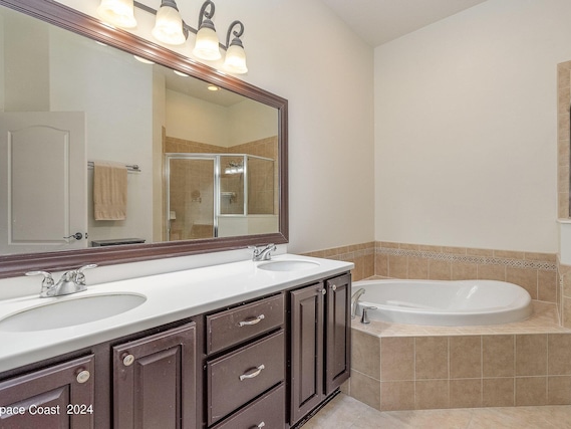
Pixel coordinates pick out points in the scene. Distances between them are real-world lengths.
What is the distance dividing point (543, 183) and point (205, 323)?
2779 millimetres

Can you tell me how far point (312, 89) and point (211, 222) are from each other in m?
1.45

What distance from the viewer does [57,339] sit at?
70cm

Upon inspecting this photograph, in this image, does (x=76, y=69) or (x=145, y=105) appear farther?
(x=145, y=105)

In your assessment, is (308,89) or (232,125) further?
(308,89)

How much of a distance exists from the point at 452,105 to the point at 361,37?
44.6 inches

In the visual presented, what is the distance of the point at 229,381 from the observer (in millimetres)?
1102

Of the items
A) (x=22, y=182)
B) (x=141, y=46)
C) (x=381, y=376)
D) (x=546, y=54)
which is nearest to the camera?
(x=22, y=182)

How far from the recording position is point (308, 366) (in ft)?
4.96

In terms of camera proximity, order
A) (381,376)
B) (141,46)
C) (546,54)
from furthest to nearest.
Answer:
(546,54) → (381,376) → (141,46)

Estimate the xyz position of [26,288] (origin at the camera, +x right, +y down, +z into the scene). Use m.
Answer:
(-0.95, 0.27, 1.04)

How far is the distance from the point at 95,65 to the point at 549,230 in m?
3.21

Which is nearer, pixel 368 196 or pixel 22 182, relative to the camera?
pixel 22 182

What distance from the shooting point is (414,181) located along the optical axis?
304 centimetres

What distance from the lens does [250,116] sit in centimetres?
197

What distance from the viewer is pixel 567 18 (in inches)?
91.5

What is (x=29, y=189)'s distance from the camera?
1.07 meters

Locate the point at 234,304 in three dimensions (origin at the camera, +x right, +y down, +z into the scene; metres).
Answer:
(-0.20, 0.35, 1.13)

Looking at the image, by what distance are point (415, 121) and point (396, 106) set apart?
26 centimetres

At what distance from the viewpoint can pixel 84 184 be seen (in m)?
1.23

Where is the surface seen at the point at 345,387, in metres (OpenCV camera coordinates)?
(0.39, 1.14, 1.98)

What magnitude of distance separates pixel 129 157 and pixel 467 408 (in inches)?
94.5

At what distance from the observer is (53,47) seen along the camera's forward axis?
3.72 feet
